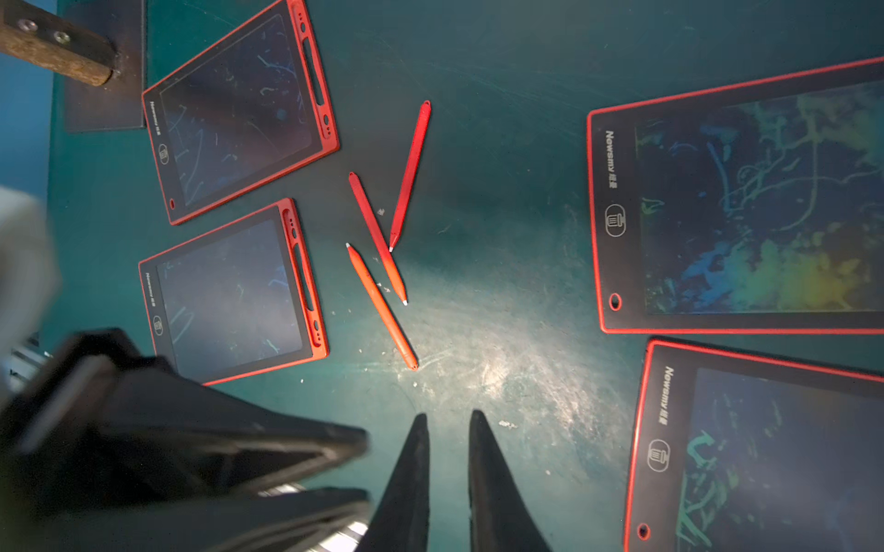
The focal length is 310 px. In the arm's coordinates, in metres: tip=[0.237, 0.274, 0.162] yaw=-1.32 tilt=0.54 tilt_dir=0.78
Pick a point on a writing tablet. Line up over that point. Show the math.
Writing tablet: at (231, 300)
Where the gripper would land: (502, 329)
Offset right in the image ~ -0.271 m
Offset up in the image ~ 0.011 m
Image right, in the arm's axes = (cos(yaw), sin(yaw)) = (cos(-1.32), sin(-1.32)) = (0.248, -0.969)
Image up, in the arm's axes = (-sin(yaw), cos(yaw)) = (0.969, 0.248)
Move = offset right * image right + offset up * image up = -0.271 * (0.248, -0.969) + 0.011 * (0.969, 0.248) = (-0.057, 0.265) m
Goal = tip + move = (0.237, 0.274) + (-0.057, 0.265) = (0.180, 0.539) m
Distance to move = sqrt((-0.057)**2 + 0.265**2) = 0.271 m
Lined up already (within 0.02 m)? 0.271 >= 0.02, so no
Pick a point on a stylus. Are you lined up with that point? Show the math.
Stylus: at (425, 108)
Where the gripper would land: (502, 329)
Offset right in the image ~ -0.062 m
Offset up in the image ~ 0.164 m
Image right, in the arm's axes = (cos(yaw), sin(yaw)) = (cos(-1.32), sin(-1.32)) = (0.248, -0.969)
Image up, in the arm's axes = (-sin(yaw), cos(yaw)) = (0.969, 0.248)
Move = offset right * image right + offset up * image up = -0.062 * (0.248, -0.969) + 0.164 * (0.969, 0.248) = (0.144, 0.101) m
Goal = tip + move = (0.237, 0.274) + (0.144, 0.101) = (0.381, 0.375) m
Distance to move = sqrt(0.144**2 + 0.101**2) = 0.176 m
Lined up (within 0.02 m)? 0.176 >= 0.02, so no
